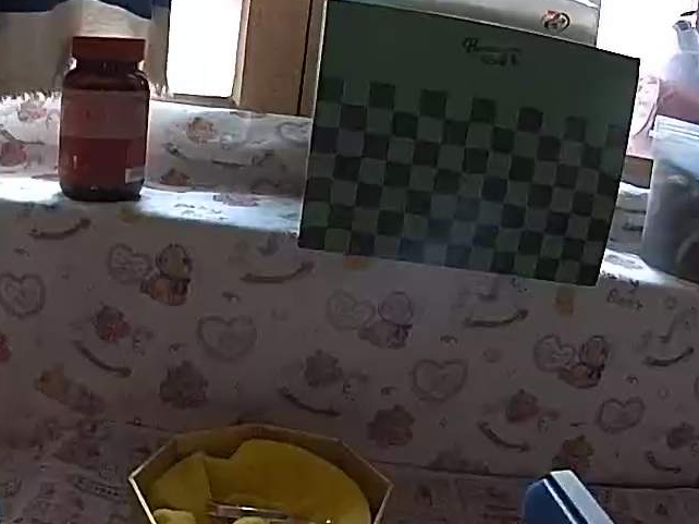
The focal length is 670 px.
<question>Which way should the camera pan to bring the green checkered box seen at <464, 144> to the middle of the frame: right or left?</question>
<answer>Right</answer>
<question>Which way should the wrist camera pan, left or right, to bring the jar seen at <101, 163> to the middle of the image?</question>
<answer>Left</answer>
